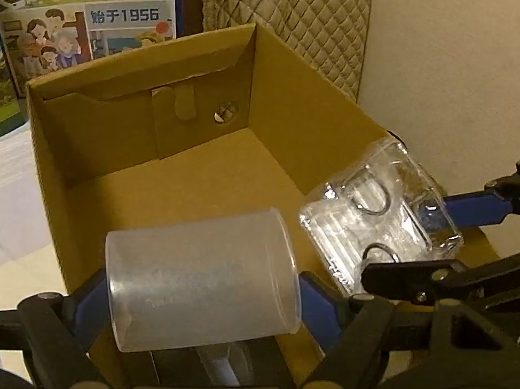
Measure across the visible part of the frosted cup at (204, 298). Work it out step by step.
True span ~ 4.7 cm
Edges: (193, 222), (211, 343)
Span in the image = sqrt((211 - 193)**2 + (343 - 222)**2) = 122 px
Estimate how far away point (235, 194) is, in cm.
37.7
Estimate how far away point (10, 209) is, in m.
0.362
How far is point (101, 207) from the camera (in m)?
0.364
